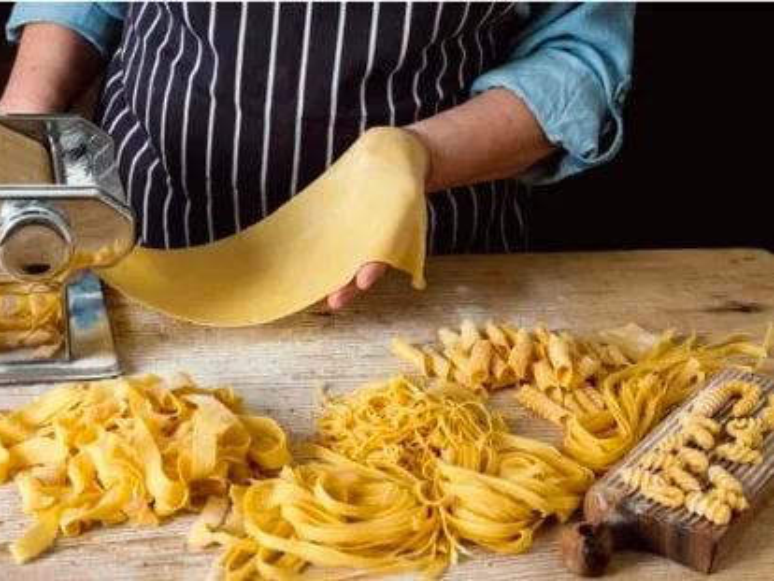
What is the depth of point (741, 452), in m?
0.987
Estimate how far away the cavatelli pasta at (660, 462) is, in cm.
97.2
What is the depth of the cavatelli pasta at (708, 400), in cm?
102.7
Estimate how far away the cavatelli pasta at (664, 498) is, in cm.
95.2
